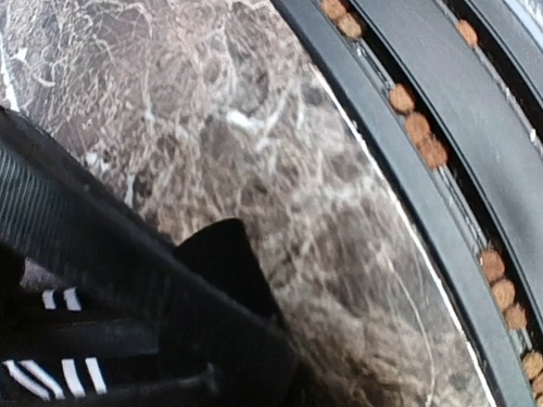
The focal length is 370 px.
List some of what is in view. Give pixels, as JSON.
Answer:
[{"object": "sock", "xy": [42, 374]}]

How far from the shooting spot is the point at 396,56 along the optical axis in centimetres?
9.3

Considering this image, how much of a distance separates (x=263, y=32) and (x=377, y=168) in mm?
53

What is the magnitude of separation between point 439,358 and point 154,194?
3.72 inches

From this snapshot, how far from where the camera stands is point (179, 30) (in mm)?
113

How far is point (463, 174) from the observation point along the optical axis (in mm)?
88

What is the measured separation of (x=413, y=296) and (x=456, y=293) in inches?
0.46

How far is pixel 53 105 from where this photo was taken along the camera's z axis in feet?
0.42

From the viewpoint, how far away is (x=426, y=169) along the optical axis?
89 millimetres

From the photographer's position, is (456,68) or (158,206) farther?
(158,206)

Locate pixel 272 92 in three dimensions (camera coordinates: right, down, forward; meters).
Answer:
(0.000, -0.031, 0.102)

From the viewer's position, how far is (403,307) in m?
0.09

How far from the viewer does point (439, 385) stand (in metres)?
0.08

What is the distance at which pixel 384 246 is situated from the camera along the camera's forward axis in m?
0.09

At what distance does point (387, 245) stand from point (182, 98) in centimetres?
7.4

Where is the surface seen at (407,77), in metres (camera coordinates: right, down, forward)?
(0.037, -0.034, 0.092)
